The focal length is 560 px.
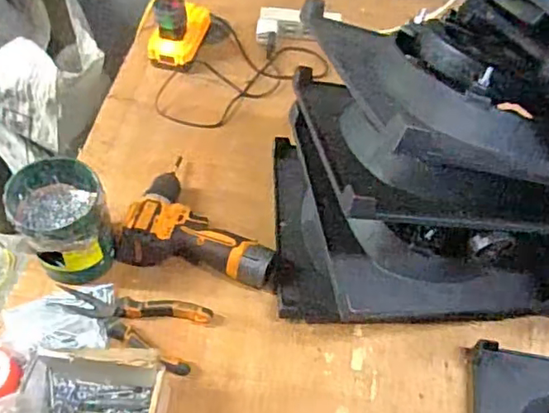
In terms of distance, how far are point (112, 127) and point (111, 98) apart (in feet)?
0.205

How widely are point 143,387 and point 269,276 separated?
225 millimetres

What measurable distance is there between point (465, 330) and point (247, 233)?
1.042 ft

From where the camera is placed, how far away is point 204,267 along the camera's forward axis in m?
0.743

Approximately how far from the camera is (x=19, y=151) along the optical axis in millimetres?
1258

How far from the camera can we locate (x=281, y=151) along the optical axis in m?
0.855

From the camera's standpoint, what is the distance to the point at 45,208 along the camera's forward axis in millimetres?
701

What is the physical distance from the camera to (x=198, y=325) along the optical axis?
0.695 m

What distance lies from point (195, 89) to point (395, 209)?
47.0cm

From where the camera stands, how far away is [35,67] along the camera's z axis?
3.523 ft

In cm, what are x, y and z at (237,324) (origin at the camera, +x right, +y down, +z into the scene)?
(-4.9, 15.5, 70.9)

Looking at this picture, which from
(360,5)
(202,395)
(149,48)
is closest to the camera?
(202,395)

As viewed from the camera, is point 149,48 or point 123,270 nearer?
point 123,270

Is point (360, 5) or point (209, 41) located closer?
point (209, 41)

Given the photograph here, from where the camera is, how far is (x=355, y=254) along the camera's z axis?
0.651 metres

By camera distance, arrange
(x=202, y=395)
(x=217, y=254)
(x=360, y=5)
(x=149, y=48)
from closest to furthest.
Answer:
(x=202, y=395), (x=217, y=254), (x=149, y=48), (x=360, y=5)

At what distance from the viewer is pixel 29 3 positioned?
4.127 feet

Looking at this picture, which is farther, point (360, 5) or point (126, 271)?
point (360, 5)

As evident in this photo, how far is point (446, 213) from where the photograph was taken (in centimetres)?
62.6

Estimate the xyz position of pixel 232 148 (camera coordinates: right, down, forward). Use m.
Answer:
(-0.068, -0.085, 0.894)

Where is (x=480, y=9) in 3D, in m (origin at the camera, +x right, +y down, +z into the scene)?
(0.205, -0.192, 0.606)

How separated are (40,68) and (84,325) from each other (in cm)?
60.0

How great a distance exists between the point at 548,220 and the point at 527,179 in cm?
7.2
